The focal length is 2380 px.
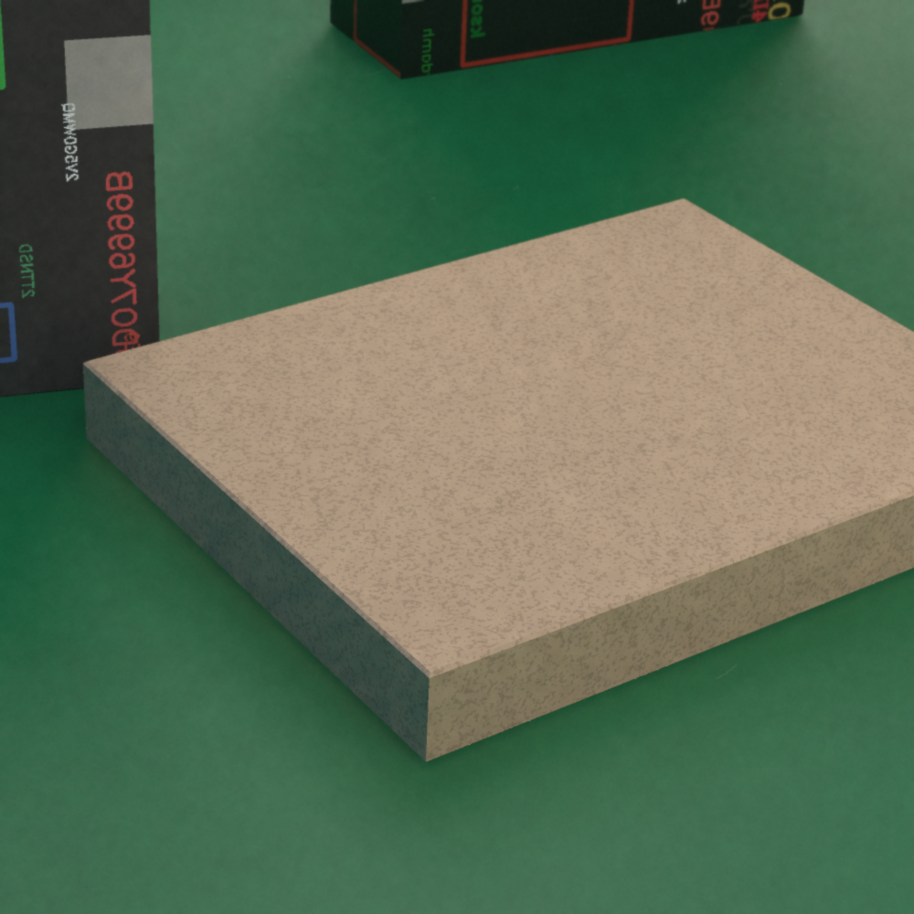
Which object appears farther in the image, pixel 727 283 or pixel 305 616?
pixel 727 283

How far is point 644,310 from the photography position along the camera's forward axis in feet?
2.109

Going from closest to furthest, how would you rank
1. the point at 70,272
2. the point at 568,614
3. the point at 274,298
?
the point at 568,614
the point at 70,272
the point at 274,298

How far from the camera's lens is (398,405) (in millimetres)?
594

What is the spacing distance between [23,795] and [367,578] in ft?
0.291

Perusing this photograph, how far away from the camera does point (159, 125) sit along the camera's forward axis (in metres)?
0.796

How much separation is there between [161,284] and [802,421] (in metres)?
0.205

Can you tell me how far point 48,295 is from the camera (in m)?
0.624

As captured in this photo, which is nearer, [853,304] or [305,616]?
[305,616]

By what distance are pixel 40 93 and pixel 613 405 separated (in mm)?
163

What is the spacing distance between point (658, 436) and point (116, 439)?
0.137 metres

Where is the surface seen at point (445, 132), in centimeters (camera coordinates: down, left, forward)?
(-10.9, 0.4, 80.0)

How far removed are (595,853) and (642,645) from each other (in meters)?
0.062

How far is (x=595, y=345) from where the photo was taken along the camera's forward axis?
0.625 metres

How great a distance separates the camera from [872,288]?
28.04 inches

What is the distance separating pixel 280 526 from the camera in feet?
1.784

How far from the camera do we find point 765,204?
2.496 ft

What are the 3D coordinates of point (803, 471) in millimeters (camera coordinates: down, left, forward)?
(3, -84, 574)

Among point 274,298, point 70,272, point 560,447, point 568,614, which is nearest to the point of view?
point 568,614

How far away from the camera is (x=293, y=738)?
0.515m

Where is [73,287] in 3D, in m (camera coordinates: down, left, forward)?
(-0.045, 0.101, 0.625)

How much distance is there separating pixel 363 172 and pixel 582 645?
0.944 ft

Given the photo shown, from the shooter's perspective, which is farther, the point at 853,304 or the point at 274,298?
the point at 274,298
